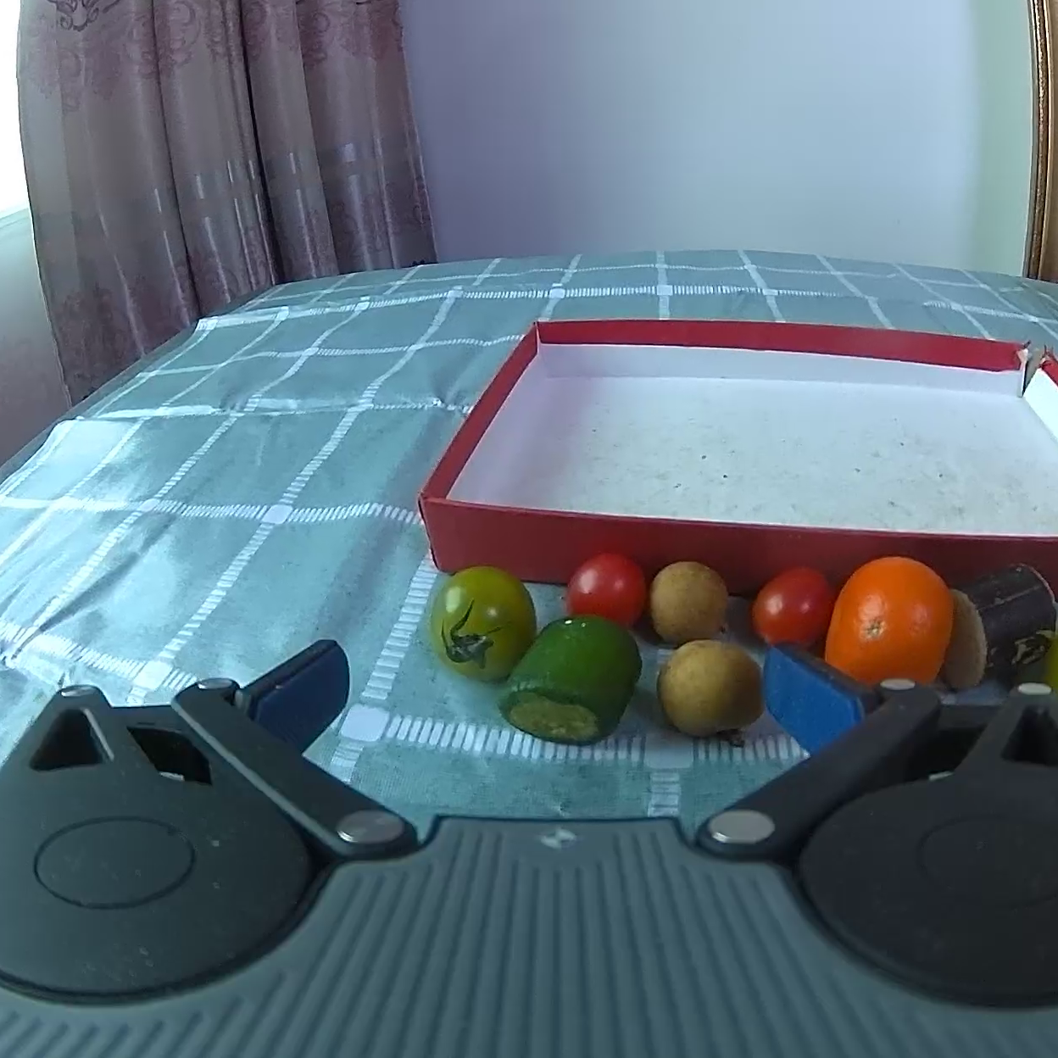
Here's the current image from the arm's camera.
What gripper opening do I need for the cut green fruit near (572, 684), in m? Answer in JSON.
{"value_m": 0.031}

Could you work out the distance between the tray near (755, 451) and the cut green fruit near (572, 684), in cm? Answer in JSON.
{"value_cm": 17.4}

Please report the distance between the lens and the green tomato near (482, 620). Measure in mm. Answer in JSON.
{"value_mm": 178}

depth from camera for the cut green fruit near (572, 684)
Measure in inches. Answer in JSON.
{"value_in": 6.2}

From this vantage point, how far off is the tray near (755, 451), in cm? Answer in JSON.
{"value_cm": 28.9}

